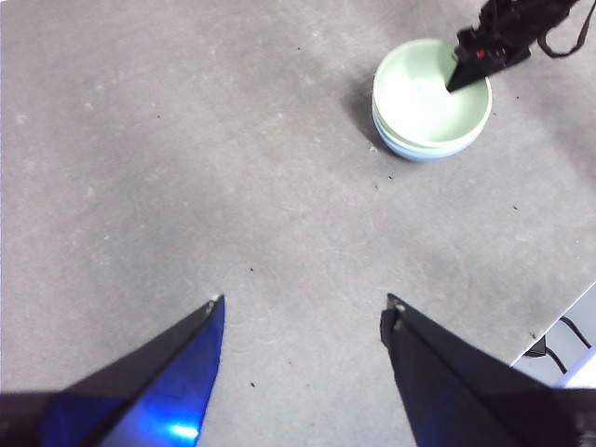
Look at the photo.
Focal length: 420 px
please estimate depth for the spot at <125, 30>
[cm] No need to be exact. 60 cm.
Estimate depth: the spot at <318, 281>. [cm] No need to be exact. 48 cm.
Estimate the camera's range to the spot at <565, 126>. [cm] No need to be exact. 61 cm.
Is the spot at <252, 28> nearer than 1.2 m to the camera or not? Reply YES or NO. YES.
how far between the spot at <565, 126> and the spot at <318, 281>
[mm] 433 mm.
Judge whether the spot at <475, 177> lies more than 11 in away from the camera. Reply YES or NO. YES.
